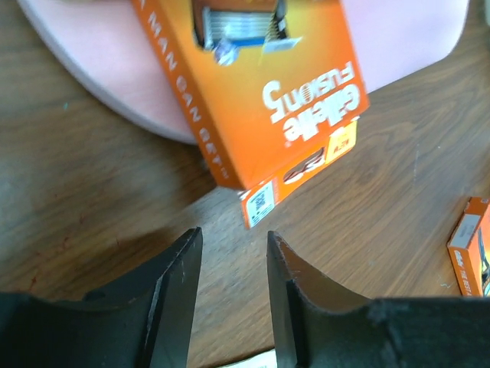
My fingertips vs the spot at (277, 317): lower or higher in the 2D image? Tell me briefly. The fingertips are higher in the 2D image.
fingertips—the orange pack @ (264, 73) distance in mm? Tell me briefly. 77 millimetres in a straight line.
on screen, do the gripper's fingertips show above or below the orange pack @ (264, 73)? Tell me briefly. The gripper's fingertips appear below the orange pack @ (264, 73) in the photo.
